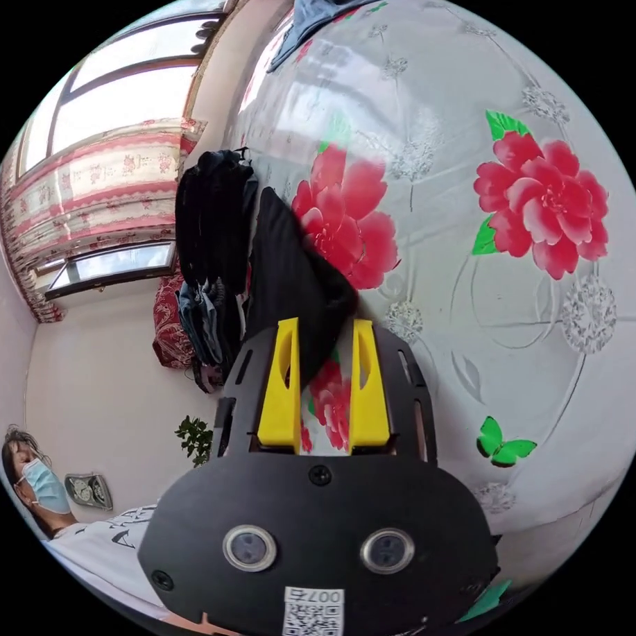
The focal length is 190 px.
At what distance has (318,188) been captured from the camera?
0.24 metres

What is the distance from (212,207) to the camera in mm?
482

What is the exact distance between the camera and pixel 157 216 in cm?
142.9

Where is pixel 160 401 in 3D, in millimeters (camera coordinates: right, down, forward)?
(-1538, 807, 1406)

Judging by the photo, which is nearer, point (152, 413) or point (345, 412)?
point (345, 412)

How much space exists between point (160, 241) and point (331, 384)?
8.118 ft

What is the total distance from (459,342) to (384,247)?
104 millimetres

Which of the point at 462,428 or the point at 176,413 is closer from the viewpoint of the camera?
the point at 462,428

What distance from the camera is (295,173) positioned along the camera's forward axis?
0.29 m

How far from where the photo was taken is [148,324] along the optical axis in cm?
175.5

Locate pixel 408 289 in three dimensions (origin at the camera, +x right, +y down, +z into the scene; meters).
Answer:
(0.075, -0.024, 0.151)

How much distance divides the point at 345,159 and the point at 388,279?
0.513 feet

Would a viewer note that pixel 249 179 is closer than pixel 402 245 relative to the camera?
No

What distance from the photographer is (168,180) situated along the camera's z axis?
4.386 ft

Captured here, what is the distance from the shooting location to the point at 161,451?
1.12 meters

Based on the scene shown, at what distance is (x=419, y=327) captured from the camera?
5.76 inches

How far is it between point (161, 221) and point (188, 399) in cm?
182.1
